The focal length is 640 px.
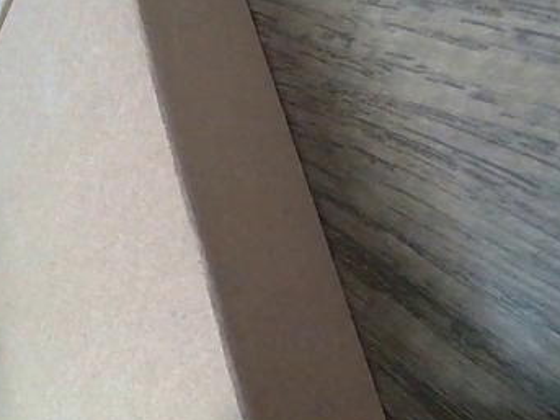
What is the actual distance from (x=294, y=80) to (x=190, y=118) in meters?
0.028

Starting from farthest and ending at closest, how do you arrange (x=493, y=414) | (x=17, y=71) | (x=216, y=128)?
1. (x=17, y=71)
2. (x=216, y=128)
3. (x=493, y=414)

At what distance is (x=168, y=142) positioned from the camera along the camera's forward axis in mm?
107

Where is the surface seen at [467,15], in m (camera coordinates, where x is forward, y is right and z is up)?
(0.100, 0.029, 0.029)

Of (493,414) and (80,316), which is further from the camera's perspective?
(80,316)

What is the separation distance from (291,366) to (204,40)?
0.065 metres

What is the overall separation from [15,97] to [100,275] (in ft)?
0.239

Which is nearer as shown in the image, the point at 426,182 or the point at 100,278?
the point at 426,182

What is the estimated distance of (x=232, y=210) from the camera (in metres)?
0.107

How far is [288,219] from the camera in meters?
0.114

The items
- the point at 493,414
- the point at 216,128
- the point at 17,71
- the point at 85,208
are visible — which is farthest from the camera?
the point at 17,71

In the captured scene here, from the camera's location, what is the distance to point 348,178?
0.385 ft

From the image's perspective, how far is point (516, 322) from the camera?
90 millimetres

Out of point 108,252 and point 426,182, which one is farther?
point 108,252

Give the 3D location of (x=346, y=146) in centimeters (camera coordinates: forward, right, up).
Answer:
(11.8, 1.2, 1.1)

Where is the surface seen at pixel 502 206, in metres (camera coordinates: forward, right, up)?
(0.093, 0.032, 0.000)

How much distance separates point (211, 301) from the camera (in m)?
0.095

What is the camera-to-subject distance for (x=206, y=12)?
129 millimetres

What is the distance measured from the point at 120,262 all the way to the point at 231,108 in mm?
36

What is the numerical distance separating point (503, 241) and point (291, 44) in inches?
2.46

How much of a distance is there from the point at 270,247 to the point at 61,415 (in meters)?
0.074

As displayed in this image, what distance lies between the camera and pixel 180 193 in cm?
10.3

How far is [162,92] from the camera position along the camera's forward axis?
0.365 ft
